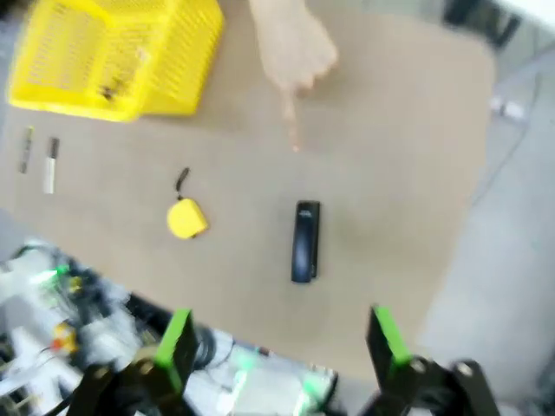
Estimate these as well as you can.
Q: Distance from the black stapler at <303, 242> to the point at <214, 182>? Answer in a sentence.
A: The estimated distance from the black stapler at <303, 242> to the point at <214, 182> is 180 mm.
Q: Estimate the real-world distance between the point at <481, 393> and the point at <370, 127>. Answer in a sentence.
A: As the crow flies, the point at <481, 393> to the point at <370, 127> is 408 mm.
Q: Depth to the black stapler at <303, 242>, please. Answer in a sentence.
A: The camera sees the black stapler at <303, 242> at a depth of 427 mm.
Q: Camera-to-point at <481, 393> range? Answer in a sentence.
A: Measured from the camera, the point at <481, 393> is 72 mm away.
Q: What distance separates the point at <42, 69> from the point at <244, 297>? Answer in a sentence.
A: The point at <42, 69> and the point at <244, 297> sit about 563 mm from each other.
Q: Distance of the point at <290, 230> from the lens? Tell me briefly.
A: The point at <290, 230> sits 478 mm from the camera.
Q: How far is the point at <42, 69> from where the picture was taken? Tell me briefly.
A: The point at <42, 69> is at a depth of 416 mm.
